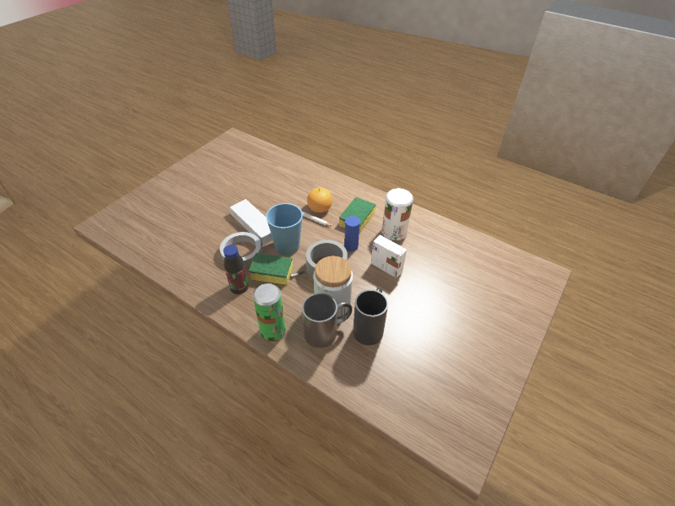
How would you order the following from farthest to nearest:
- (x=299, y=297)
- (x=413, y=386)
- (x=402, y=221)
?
(x=402, y=221) > (x=299, y=297) > (x=413, y=386)

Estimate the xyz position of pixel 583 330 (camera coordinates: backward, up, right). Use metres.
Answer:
(-1.883, -0.331, 1.054)

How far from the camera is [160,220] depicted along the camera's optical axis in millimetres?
1158

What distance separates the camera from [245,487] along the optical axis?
57.03 inches

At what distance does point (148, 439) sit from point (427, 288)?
1.172 metres

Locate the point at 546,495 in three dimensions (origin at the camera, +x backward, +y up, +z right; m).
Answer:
(-1.444, -0.797, 0.686)

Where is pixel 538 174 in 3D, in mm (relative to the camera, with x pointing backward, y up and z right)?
(-2624, 466, 1202)

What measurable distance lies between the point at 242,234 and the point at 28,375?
49.40 inches

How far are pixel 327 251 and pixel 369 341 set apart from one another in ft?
0.864

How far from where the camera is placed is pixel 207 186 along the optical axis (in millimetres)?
1256

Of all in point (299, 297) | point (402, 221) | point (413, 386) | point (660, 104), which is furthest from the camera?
point (660, 104)

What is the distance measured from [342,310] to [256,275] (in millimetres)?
222

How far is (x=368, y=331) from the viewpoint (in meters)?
0.875

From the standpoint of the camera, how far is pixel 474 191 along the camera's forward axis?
251.3 centimetres

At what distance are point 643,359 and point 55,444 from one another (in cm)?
225.7

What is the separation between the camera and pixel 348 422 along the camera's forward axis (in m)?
1.600

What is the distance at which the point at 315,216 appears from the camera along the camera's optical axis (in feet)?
3.865

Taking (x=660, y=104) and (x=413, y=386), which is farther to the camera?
(x=660, y=104)

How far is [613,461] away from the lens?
151.9 centimetres

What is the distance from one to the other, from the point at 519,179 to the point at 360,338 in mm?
2070

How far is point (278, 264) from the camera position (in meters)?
1.018

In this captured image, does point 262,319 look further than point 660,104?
No

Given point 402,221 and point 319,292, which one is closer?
point 319,292
